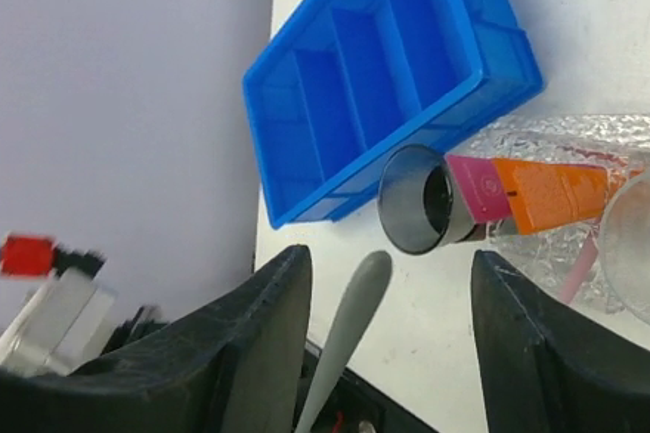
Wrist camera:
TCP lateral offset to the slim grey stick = left 0.01 metres
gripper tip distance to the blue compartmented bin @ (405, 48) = 0.39 metres
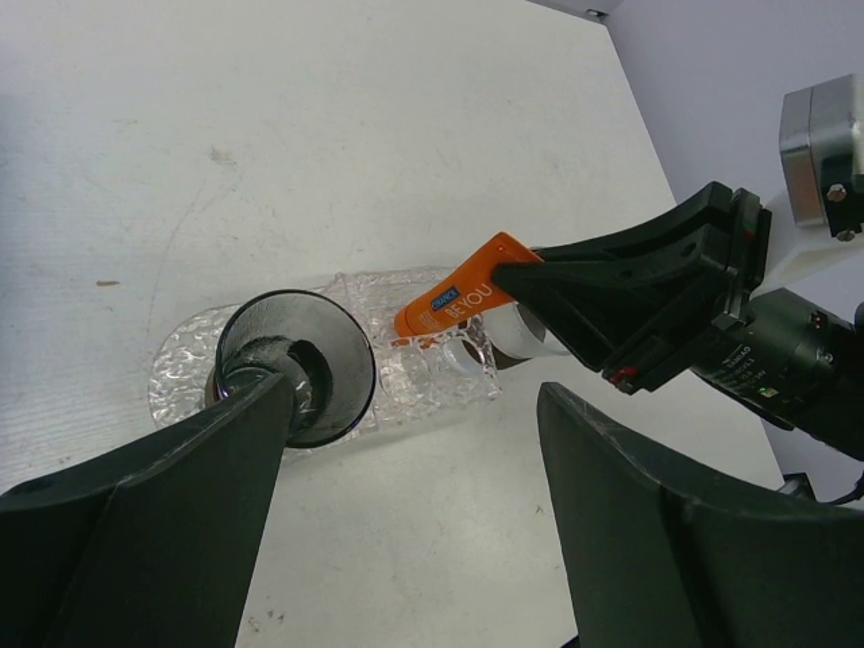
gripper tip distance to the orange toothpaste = 0.18 metres
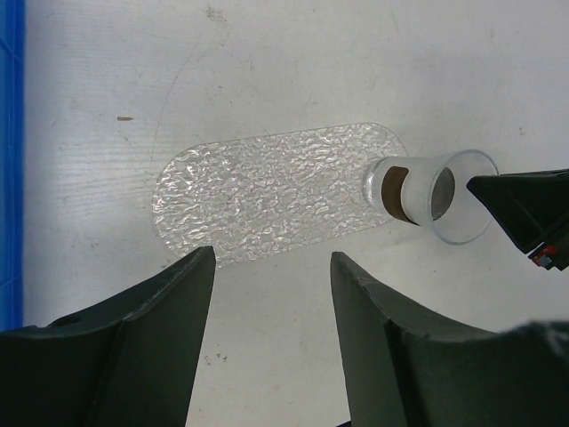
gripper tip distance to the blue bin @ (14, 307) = 0.23 metres
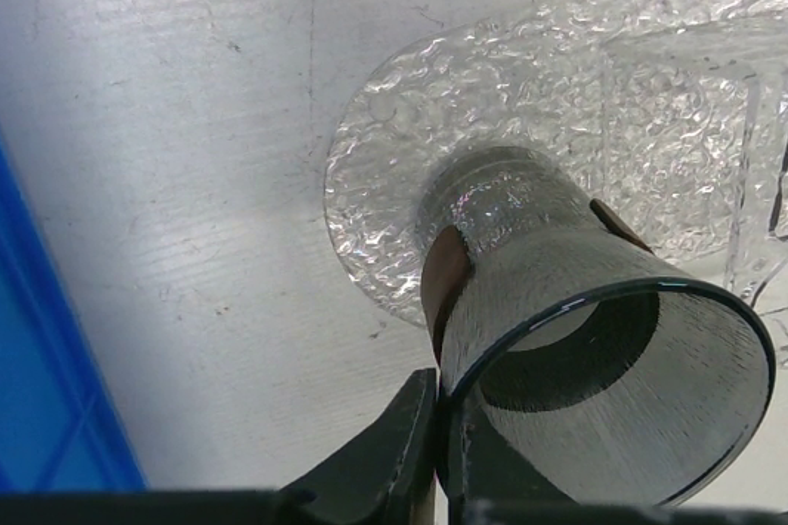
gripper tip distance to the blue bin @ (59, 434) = 0.13 metres
